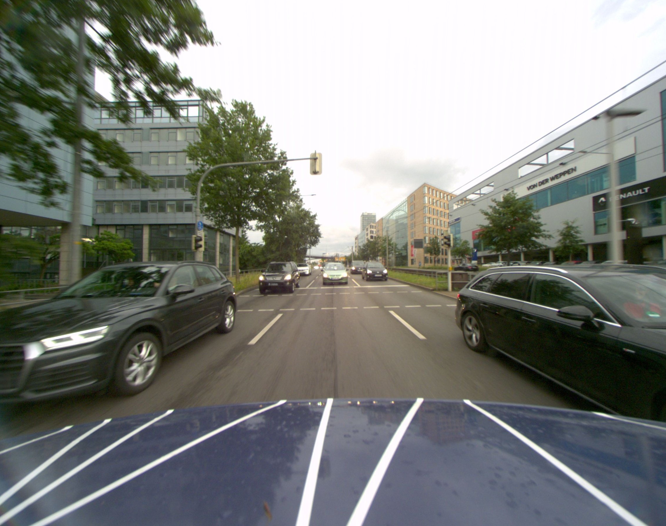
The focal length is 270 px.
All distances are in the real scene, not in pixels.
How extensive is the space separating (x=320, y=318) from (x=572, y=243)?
109 ft

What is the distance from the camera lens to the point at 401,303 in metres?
10.5

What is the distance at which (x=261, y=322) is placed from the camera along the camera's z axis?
25.1 feet

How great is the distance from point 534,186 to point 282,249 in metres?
43.9

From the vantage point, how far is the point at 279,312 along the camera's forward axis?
907cm

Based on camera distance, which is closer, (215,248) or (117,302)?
(117,302)

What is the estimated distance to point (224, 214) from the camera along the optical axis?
1706 centimetres

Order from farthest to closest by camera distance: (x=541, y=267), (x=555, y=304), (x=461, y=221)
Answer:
(x=461, y=221)
(x=541, y=267)
(x=555, y=304)

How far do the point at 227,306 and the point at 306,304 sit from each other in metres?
4.63

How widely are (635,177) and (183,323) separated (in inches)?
1854

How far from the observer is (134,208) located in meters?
40.0

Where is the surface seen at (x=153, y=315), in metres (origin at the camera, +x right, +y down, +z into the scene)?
(-2.50, 0.73, 3.67)

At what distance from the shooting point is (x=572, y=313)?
3751 millimetres

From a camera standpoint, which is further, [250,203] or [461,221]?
[461,221]

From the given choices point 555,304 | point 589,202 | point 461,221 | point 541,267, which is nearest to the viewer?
point 555,304

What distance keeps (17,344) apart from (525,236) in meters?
43.8

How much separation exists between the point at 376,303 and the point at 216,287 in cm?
655

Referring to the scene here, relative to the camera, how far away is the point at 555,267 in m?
31.0

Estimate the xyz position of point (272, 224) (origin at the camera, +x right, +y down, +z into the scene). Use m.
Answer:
(-7.17, -4.50, 31.43)

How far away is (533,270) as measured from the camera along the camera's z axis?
1304 inches

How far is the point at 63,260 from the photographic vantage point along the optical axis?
18.1 feet

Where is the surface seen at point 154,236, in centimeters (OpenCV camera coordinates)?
(-2633, -385, 3907)
